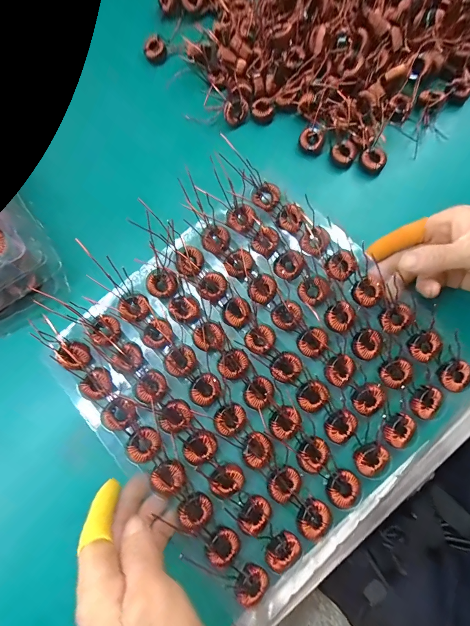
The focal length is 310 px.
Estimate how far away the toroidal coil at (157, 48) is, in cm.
36.1
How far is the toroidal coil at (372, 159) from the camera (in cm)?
33.1
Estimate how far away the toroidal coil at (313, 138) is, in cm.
33.2
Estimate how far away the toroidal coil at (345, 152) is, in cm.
33.1
